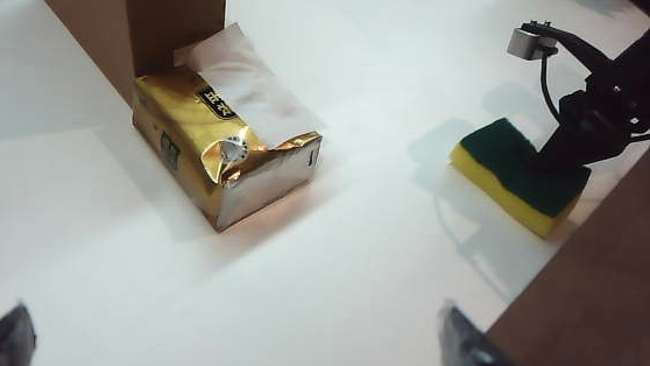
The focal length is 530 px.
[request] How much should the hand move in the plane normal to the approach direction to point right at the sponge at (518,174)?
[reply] right: 20.9 cm / down: 19.2 cm
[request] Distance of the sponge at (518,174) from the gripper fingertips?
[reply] 42.7 cm
